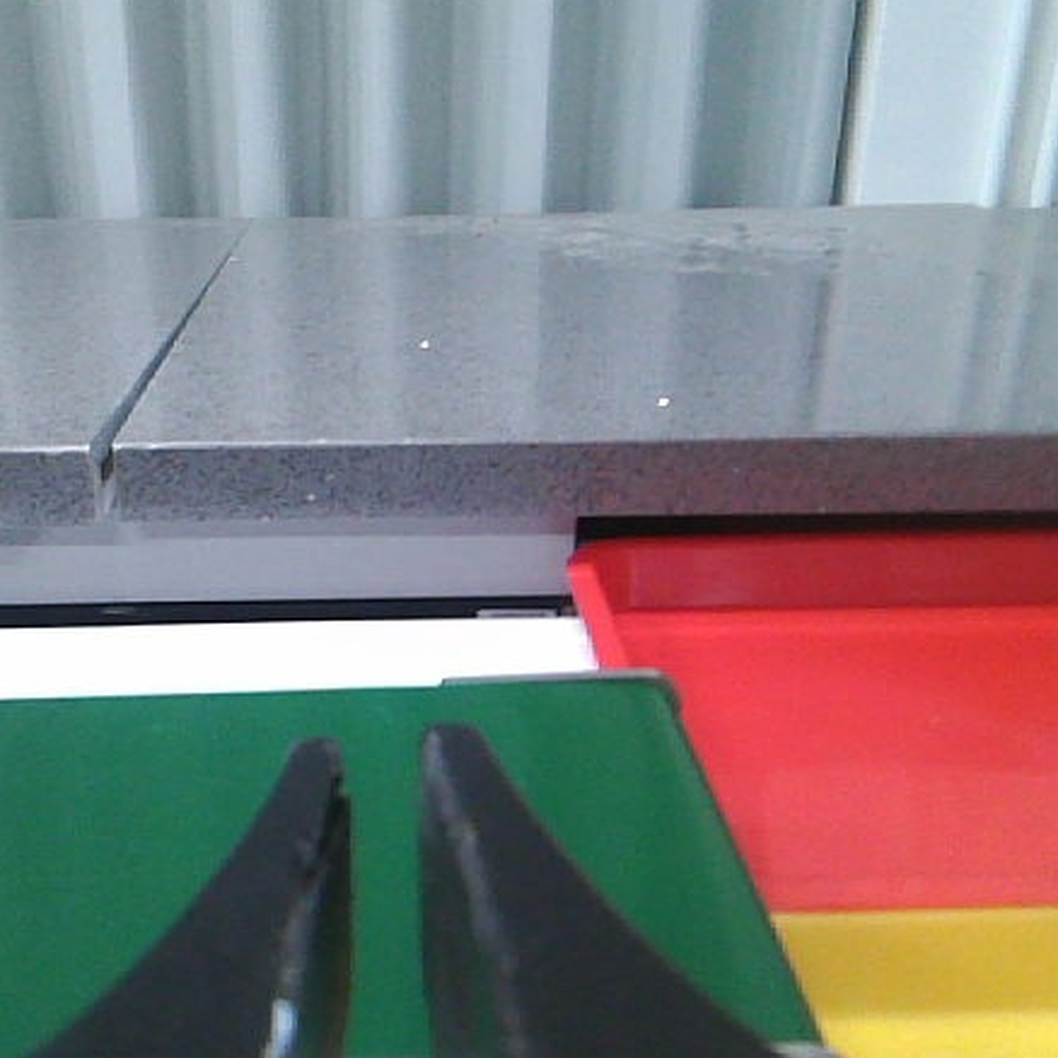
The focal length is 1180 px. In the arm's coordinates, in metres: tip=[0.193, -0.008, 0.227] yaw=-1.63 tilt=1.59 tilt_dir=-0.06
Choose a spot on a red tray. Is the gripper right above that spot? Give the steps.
Red tray: at (923, 708)
Going straight down, the gripper lands at: (399, 822)
Offset right in the picture ~ 0.202 m
Offset up in the picture ~ 0.325 m
Picture right, in the arm's axes = (cos(yaw), sin(yaw)) = (cos(-1.63), sin(-1.63)) = (-0.059, -0.998)
Picture up, in the arm's axes = (-sin(yaw), cos(yaw)) = (0.998, -0.059)
Move = offset right * picture right + offset up * picture up = 0.202 * (-0.059, -0.998) + 0.325 * (0.998, -0.059) = (0.312, -0.221) m
New position = tip + move = (0.193, -0.008) + (0.312, -0.221) = (0.505, -0.229) m
Length of the move = sqrt(0.312**2 + (-0.221)**2) = 0.382 m
Lined up (within 0.02 m)? 0.382 >= 0.02, so no
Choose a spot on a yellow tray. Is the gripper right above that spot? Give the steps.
Yellow tray: at (981, 1008)
Going straight down, the gripper lands at: (399, 822)
Offset right in the picture ~ 0.151 m
Offset up in the picture ~ 0.170 m (as if seen from straight overhead; perspective puts the point's pixel below the landing spot)
Picture right, in the arm's axes = (cos(yaw), sin(yaw)) = (cos(-1.63), sin(-1.63)) = (-0.059, -0.998)
Picture up, in the arm's axes = (-sin(yaw), cos(yaw)) = (0.998, -0.059)
Move = offset right * picture right + offset up * picture up = 0.151 * (-0.059, -0.998) + 0.170 * (0.998, -0.059) = (0.161, -0.161) m
New position = tip + move = (0.193, -0.008) + (0.161, -0.161) = (0.354, -0.169) m
Length of the move = sqrt(0.161**2 + (-0.161)**2) = 0.228 m
Lined up (within 0.02 m)? 0.228 >= 0.02, so no
